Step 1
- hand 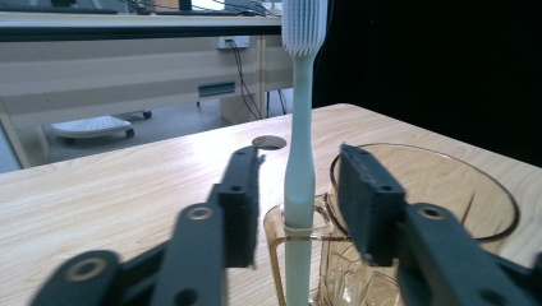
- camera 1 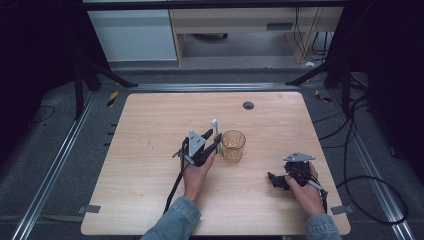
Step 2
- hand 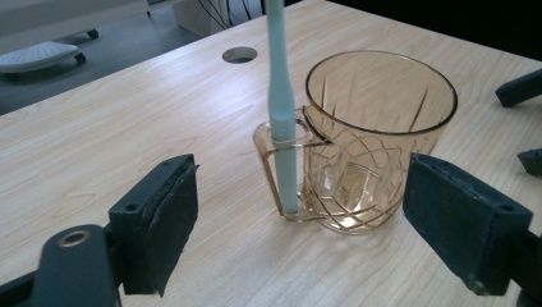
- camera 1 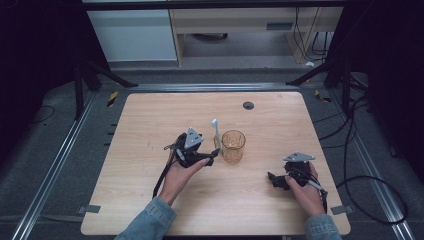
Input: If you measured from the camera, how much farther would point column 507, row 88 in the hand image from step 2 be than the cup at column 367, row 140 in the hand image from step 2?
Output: 14.5 cm
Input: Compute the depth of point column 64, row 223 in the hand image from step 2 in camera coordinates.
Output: 21.0 cm
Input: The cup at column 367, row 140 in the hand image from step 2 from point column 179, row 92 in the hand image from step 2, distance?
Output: 26.0 cm
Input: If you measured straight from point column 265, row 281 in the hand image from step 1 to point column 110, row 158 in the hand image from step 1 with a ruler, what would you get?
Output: 26.2 cm
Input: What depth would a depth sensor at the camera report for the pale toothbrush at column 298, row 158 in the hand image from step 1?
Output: 9.1 cm
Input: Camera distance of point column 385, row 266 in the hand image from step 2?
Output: 17.8 cm
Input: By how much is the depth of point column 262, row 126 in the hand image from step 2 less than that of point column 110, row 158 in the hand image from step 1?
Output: 19.4 cm
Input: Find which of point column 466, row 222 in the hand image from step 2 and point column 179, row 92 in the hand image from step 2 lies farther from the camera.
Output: point column 179, row 92 in the hand image from step 2
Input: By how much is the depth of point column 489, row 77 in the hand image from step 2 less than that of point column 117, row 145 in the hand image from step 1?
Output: 139.5 cm
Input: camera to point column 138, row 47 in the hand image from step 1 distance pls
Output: 122.9 cm
